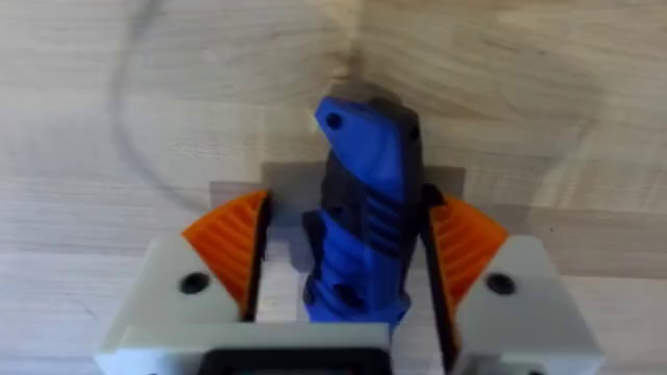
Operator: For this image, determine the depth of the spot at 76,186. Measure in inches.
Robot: Around 7.5 in.
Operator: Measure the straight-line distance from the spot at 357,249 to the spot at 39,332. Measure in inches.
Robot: Roughly 8.3 in in a straight line.
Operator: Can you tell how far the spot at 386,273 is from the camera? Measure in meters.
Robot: Roughly 0.189 m from the viewpoint.
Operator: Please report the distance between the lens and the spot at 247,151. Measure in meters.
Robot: Roughly 0.183 m from the viewpoint.
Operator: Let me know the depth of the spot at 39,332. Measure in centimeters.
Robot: Approximately 23.5 cm.
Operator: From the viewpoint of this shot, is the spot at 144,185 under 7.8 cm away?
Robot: Nope
